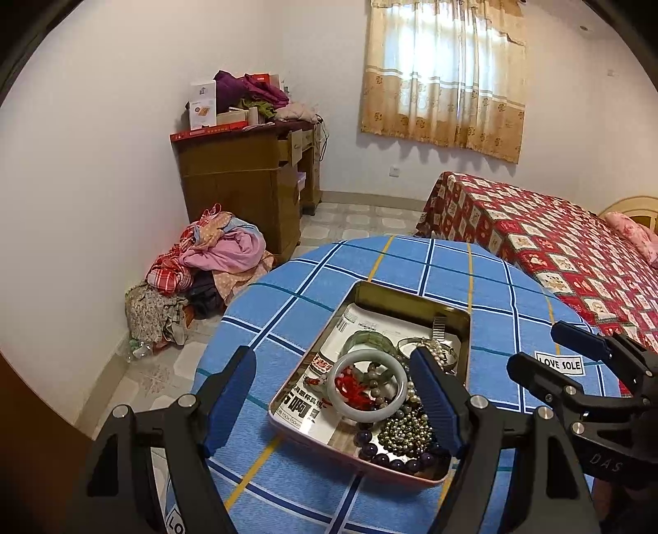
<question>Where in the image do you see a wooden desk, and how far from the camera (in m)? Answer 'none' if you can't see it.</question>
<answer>(x=247, y=185), 1.104 metres</answer>
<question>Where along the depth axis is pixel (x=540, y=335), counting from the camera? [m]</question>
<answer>Depth: 0.270 metres.</answer>
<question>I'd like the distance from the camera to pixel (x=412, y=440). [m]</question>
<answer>Estimated at 0.179 metres.</answer>
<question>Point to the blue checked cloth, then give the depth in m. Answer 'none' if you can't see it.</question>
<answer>(x=309, y=288), 0.347 metres</answer>
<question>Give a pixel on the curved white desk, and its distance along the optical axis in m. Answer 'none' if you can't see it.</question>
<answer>none</answer>
